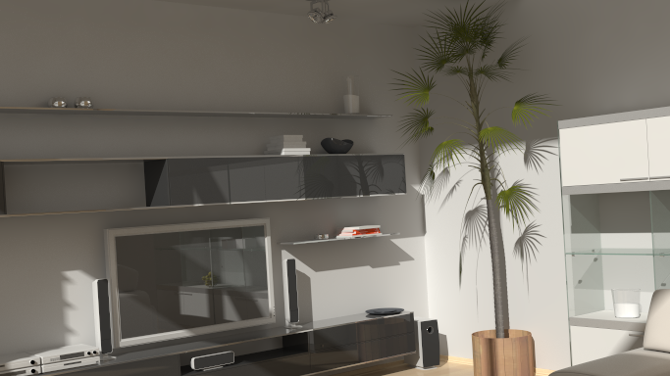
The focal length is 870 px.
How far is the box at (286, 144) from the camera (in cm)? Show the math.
Endpoints: (266, 144), (305, 143)
Real span ≈ 27.4 cm
Span in pixels = √((305 - 266)² + (144 - 143)²) = 39 px
Depth = focal length · real span / span in pixels = 870 · 27.4 / 39 = 611.2 cm
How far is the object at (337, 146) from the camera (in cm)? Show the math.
Endpoints: (320, 142), (353, 145)
Real span ≈ 23.8 cm
Span in pixels = √((353 - 320)² + (145 - 142)²) = 33 px
Depth = focal length · real span / span in pixels = 870 · 23.8 / 33 = 627.5 cm
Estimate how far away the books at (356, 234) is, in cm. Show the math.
Endpoints: (337, 234), (380, 234)
Real span ≈ 32.3 cm
Span in pixels = 380 - 337 = 43 px
Depth = focal length · real span / span in pixels = 870 · 32.3 / 43 = 653.5 cm
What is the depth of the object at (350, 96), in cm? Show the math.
Endpoints: (350, 77), (351, 113)
Real span ≈ 27.5 cm
Span in pixels = √((351 - 350)² + (113 - 77)²) = 36 px
Depth = focal length · real span / span in pixels = 870 · 27.5 / 36 = 664.6 cm
